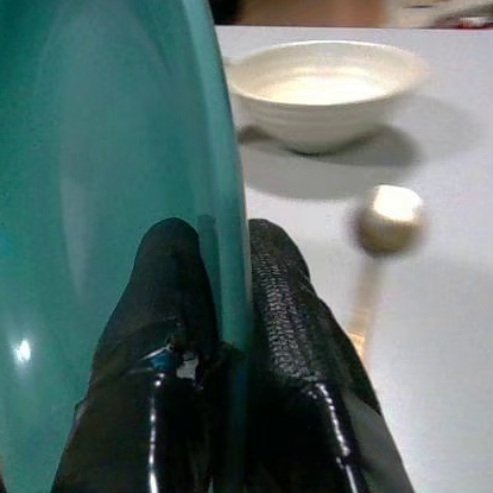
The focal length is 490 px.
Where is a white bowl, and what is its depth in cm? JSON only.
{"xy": [342, 77], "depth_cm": 41.9}
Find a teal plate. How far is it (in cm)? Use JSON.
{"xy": [88, 127], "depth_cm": 14.7}
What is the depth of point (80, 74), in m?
0.145
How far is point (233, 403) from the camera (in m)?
0.063
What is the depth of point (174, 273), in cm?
7.0
